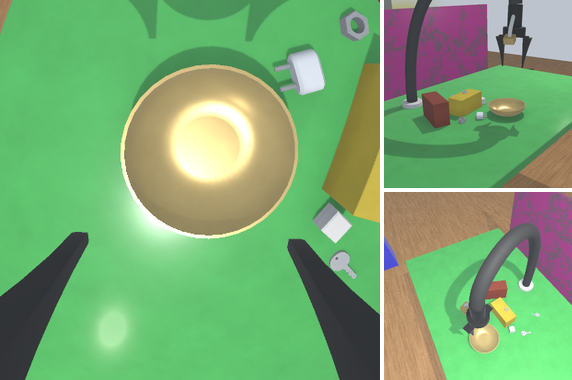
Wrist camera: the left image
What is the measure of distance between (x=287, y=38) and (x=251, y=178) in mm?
139

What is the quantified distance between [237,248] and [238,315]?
0.319 feet

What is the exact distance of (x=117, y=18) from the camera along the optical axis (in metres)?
0.26

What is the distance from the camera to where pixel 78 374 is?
406 millimetres

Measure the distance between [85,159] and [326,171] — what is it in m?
0.24

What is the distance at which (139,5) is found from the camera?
0.25m

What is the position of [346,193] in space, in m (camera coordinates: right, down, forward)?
(0.142, 0.003, 0.267)

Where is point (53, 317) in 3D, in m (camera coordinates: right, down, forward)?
(-0.176, 0.166, 0.366)

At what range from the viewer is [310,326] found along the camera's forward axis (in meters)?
0.38

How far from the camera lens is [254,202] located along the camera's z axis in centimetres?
29.5

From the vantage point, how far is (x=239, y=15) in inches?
10.16

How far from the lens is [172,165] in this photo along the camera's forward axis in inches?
11.78

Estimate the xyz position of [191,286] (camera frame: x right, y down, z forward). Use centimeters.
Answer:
(0.2, 10.9, 35.1)

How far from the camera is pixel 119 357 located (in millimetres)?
390

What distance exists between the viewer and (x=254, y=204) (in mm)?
294
